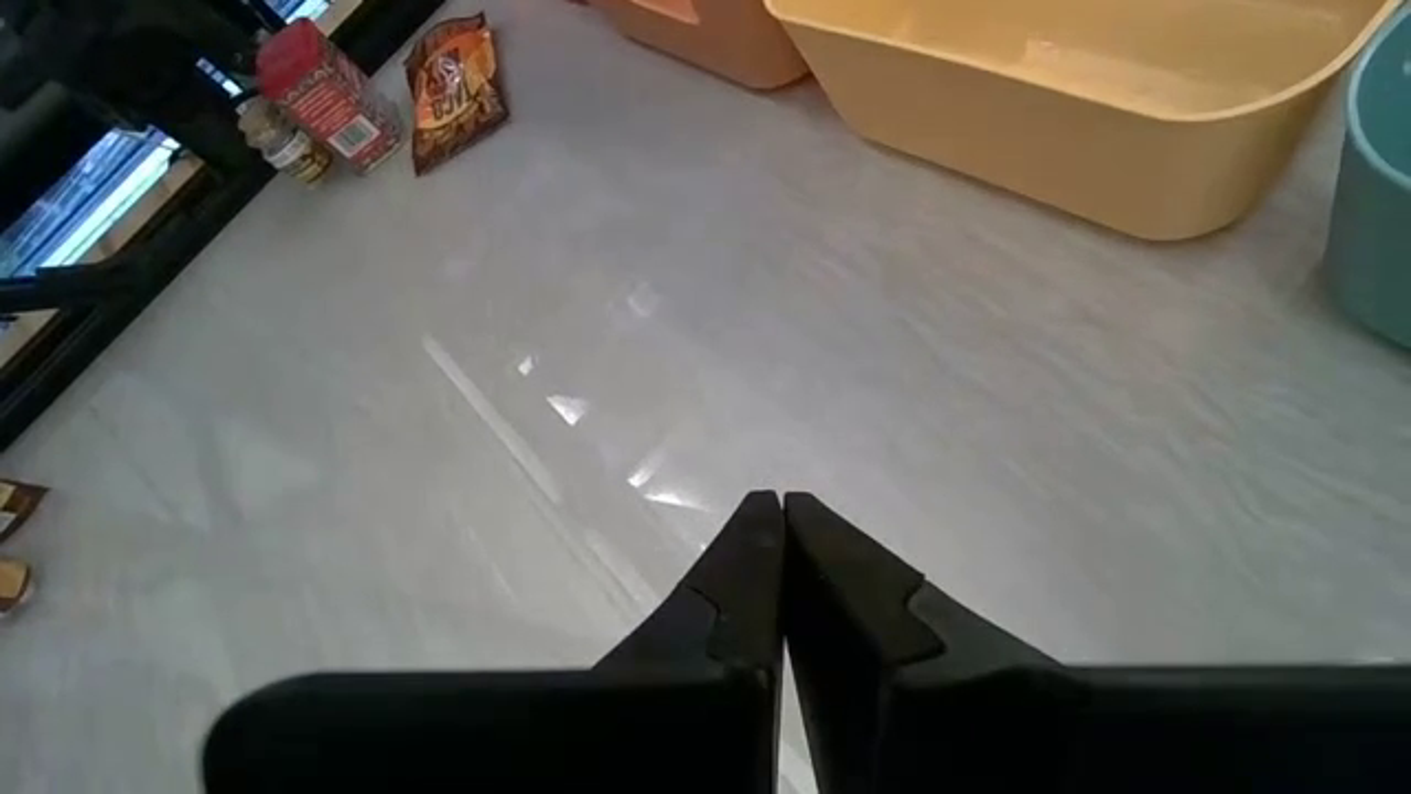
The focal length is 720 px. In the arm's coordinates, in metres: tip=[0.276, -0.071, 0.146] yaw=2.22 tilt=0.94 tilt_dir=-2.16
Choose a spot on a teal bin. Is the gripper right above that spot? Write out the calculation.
Teal bin: at (1370, 239)
Spot straight below the gripper: (944, 664)
Gap right in the image ≈ 0.132 m
Gap up in the image ≈ 0.091 m
Image right, in the arm's axes = (cos(yaw), sin(yaw)) = (cos(2.22), sin(2.22)) = (-0.605, 0.797)
Image up, in the arm's axes = (-sin(yaw), cos(yaw)) = (-0.797, -0.605)
Move = gap right × image right + gap up × image up = 0.132 × (-0.605, 0.797) + 0.091 × (-0.797, -0.605) = (-0.152, 0.050) m
New position = tip + move = (0.276, -0.071) + (-0.152, 0.050) = (0.124, -0.021) m
Distance to move = √((-0.152)² + 0.050²) = 0.160 m
Lined up (within 0.02 m)? 0.160 ≥ 0.02, so no
